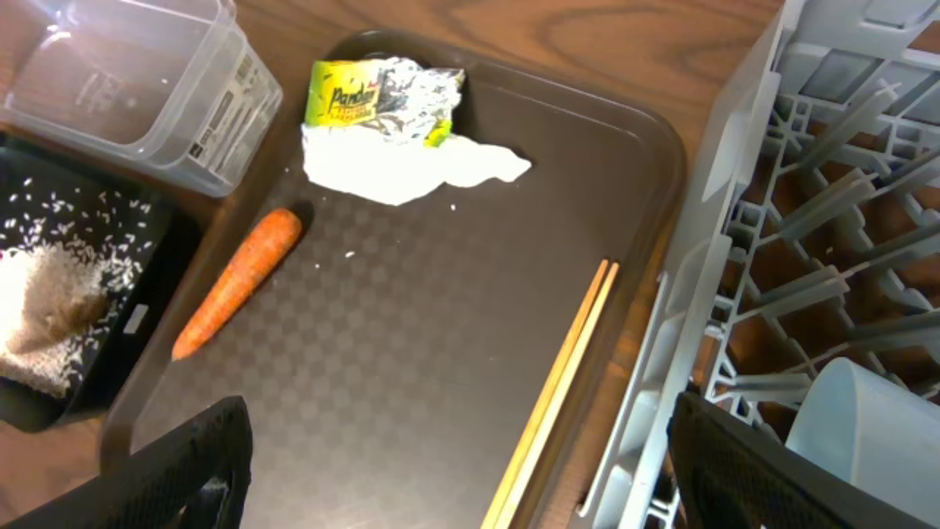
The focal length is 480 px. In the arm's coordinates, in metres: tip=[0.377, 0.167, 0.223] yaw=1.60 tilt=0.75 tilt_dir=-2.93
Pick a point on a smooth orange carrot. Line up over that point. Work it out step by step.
Smooth orange carrot: at (272, 237)
Going straight down, the gripper lands at: (522, 422)
Error right in the image ≈ -0.176 m
Error up in the image ≈ 0.125 m
Image right, in the arm's axes = (cos(yaw), sin(yaw)) = (cos(1.60), sin(1.60)) = (-0.029, 1.000)
Image up, in the arm's axes = (-sin(yaw), cos(yaw)) = (-1.000, -0.029)
Move = error right × image right + error up × image up = -0.176 × (-0.029, 1.000) + 0.125 × (-1.000, -0.029) = (-0.120, -0.180) m
New position = tip + move = (0.377, 0.167) + (-0.120, -0.180) = (0.257, -0.013) m
Length of the move = √((-0.120)² + (-0.180)²) = 0.216 m
Lined up before moving (within 0.02 m)? 0.216 ≥ 0.02, so no
